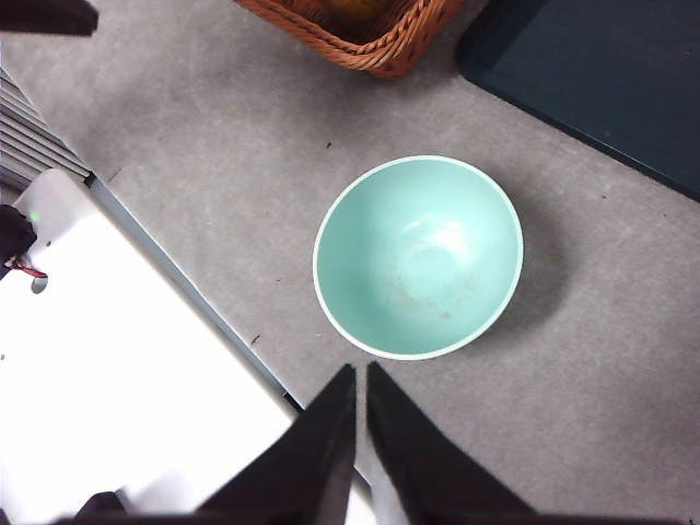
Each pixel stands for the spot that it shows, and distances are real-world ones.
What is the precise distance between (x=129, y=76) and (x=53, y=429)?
0.330 meters

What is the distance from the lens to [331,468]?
0.083 m

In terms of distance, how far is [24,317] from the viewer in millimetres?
434

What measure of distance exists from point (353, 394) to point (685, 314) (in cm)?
24.4

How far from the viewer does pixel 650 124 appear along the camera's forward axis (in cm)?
30.4

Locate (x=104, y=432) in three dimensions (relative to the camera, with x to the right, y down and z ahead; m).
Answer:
(-0.191, 0.129, 0.372)

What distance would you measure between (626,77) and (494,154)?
0.093m

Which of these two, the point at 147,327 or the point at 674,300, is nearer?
the point at 674,300

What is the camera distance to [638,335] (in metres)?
0.276

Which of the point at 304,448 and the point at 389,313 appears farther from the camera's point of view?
the point at 389,313

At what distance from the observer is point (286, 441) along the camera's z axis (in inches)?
3.33

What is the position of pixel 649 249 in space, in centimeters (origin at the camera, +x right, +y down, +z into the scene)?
(16.8, -0.6, 28.7)

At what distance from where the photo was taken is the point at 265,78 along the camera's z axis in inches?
16.83

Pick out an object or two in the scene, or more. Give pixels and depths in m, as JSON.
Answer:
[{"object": "bowl", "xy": [418, 257], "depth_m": 0.332}]

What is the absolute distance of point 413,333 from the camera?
1.011ft

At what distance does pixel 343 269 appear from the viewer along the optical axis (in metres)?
0.317

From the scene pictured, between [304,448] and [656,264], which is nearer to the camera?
[304,448]

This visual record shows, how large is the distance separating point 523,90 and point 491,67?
0.031m
